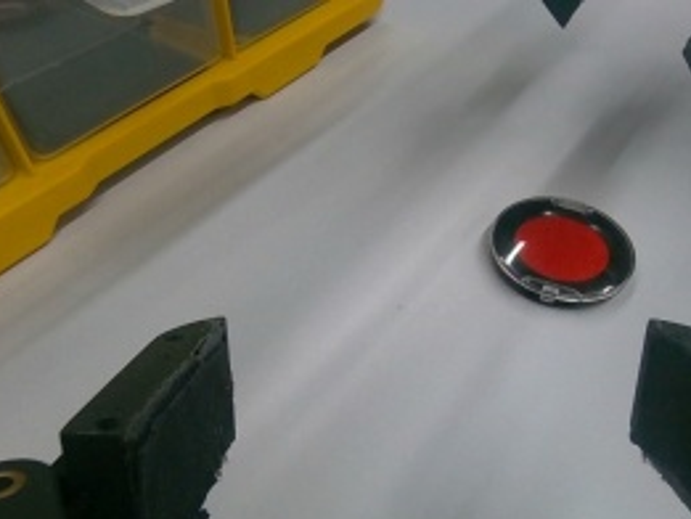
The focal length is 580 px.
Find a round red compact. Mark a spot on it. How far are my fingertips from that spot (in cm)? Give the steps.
Where the fingertips would meet: at (433, 356), depth ~ 11.4 cm
Round red compact: at (559, 247), depth ~ 25.1 cm
Forward = object depth - fingertip depth = 25.1 - 11.4 = 13.7 cm
Right of the fingertips ~ 6.7 cm
Down from the fingertips ~ -3.8 cm
Distance = sqrt(forward**2 + right**2 + down**2) = sqrt(13.7**2 + 6.7**2 + (-3.8)**2) = 15.7 cm
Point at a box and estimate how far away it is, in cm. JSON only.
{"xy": [80, 59], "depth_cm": 24.0}
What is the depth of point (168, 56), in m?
0.278
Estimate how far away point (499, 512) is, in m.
0.186
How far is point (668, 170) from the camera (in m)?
0.301
